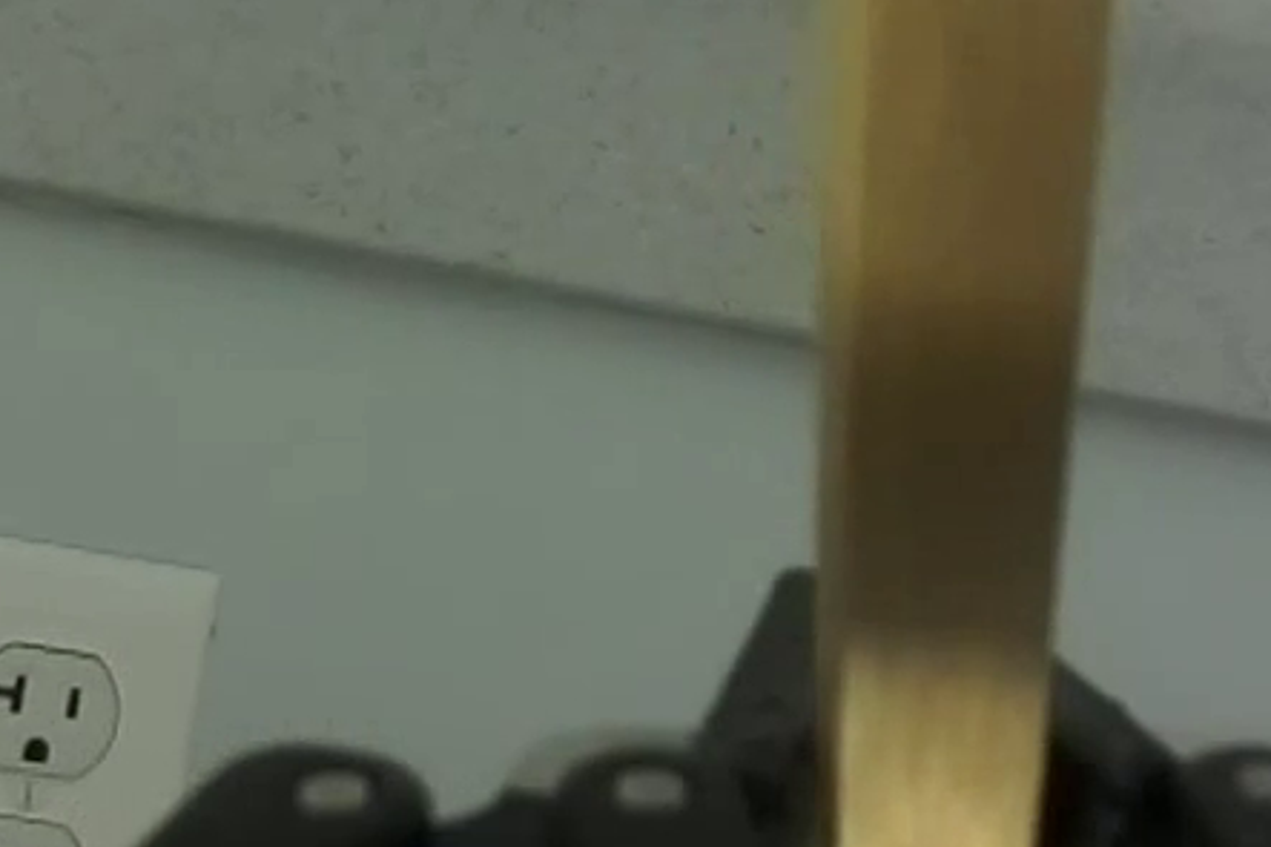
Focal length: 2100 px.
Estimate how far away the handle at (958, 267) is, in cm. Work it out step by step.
Actual size ≈ 1.6 cm
Edges: (819, 256), (1087, 278)
Size in the image = sqrt((1087 - 819)^2 + (278 - 256)^2) = 269 px
Depth = focal length * actual size / size in the image = 2100 * 1.6 / 269 = 12.5 cm
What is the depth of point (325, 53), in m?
0.490
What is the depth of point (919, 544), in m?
0.137
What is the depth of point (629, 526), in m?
0.505
